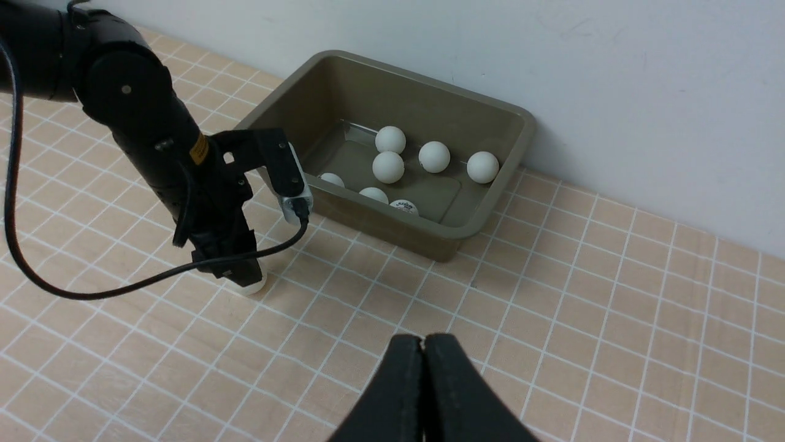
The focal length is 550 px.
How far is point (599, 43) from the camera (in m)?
0.579
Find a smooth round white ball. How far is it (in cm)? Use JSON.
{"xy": [388, 161], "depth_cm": 69.0}
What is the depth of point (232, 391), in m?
0.530
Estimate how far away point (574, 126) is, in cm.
66.2
